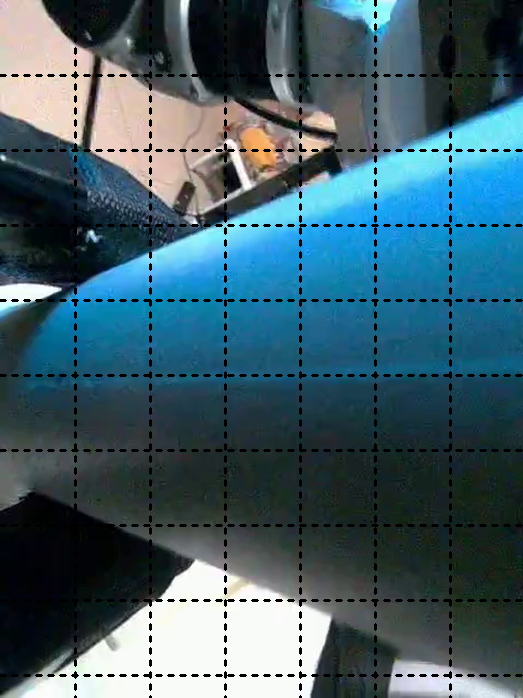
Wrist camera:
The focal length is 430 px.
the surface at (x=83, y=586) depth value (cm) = 6.4
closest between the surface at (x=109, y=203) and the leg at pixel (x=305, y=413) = leg at pixel (x=305, y=413)
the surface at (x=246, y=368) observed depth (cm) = 4.6
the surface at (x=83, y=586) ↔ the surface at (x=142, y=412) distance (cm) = 3.2
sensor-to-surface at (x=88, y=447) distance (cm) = 6.1
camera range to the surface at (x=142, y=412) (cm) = 5.4
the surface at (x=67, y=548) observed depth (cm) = 6.8
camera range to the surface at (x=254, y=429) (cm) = 4.4
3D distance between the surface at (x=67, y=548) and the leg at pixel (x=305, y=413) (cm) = 5.1
